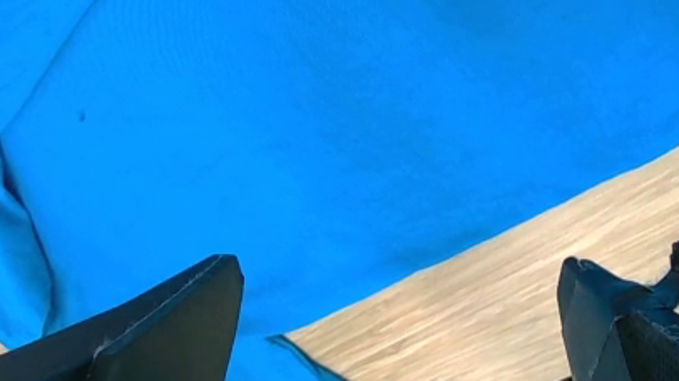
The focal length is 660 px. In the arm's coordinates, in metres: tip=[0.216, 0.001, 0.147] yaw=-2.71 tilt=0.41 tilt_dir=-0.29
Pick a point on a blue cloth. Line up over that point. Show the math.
Blue cloth: at (400, 15)
Spot straight below the gripper: (511, 46)
Offset right in the image ≈ -0.045 m
Offset up in the image ≈ 0.008 m
Image right, in the arm's axes = (cos(yaw), sin(yaw)) = (cos(-2.71), sin(-2.71)) = (-0.908, -0.418)
Image up, in the arm's axes = (-sin(yaw), cos(yaw)) = (0.418, -0.908)
Move = offset right * image right + offset up * image up = -0.045 * (-0.908, -0.418) + 0.008 * (0.418, -0.908) = (0.044, 0.012) m
Target = tip + move = (0.216, 0.001) + (0.044, 0.012) = (0.260, 0.013) m
Distance to move = sqrt(0.044^2 + 0.012^2) = 0.046 m
Lined up before moving (within 0.02 m)? 0.046 >= 0.02, so no
